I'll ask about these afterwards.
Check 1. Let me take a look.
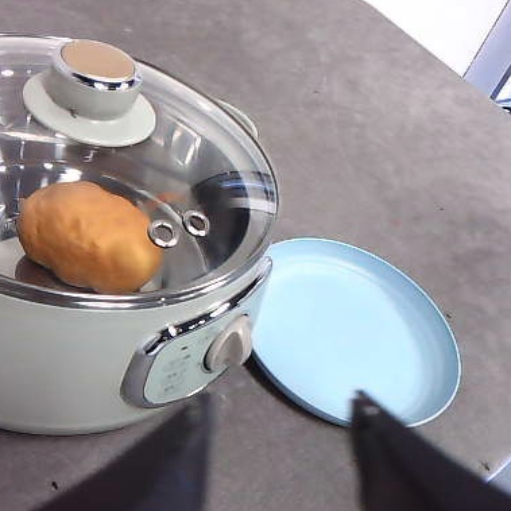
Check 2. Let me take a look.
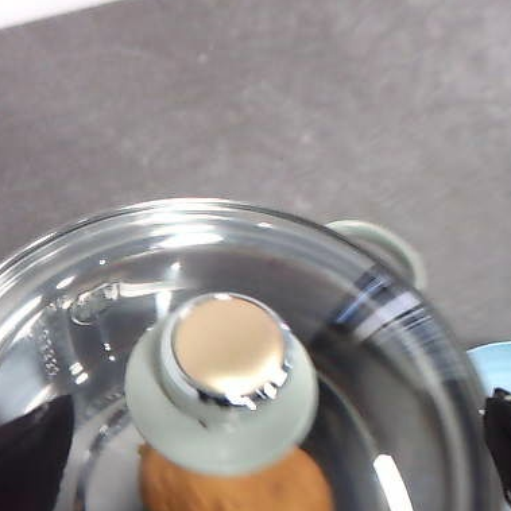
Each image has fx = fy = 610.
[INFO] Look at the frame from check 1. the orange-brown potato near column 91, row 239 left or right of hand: left
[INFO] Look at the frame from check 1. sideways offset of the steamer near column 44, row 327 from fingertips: left by 11.2 centimetres
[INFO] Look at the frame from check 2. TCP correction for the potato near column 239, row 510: left by 1.9 centimetres; down by 11.1 centimetres
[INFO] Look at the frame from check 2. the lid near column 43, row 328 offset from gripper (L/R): left by 11.0 centimetres
